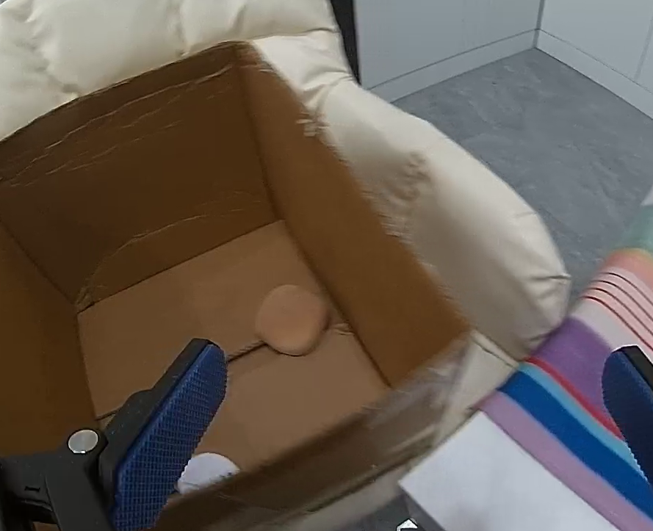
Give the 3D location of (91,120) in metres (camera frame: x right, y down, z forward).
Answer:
(-0.199, -0.110, 0.324)

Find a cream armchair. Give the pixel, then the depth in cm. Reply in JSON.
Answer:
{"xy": [131, 4], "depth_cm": 41.1}

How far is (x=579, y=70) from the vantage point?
1266mm

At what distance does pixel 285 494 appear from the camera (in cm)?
21.1

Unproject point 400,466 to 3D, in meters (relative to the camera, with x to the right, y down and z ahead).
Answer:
(0.052, 0.159, 0.328)

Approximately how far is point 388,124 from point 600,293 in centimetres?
24.7

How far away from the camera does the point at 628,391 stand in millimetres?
84

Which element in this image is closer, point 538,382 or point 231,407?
point 538,382

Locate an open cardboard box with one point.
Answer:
[13, 224]

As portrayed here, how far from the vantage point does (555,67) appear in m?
1.30

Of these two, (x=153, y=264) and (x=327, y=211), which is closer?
(x=327, y=211)

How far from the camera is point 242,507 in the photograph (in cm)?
19.3

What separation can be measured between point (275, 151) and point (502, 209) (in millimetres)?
191

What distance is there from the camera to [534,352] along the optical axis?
0.33 metres

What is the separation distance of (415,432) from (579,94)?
136.7 centimetres

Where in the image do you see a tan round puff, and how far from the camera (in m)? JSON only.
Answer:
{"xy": [292, 321], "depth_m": 0.397}

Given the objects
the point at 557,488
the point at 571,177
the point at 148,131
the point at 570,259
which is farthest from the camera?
the point at 571,177

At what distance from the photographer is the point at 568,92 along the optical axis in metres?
1.21

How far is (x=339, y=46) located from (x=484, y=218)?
0.28 meters

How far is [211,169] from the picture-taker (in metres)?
0.41

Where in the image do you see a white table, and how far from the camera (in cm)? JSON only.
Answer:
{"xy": [527, 518], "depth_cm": 25.8}
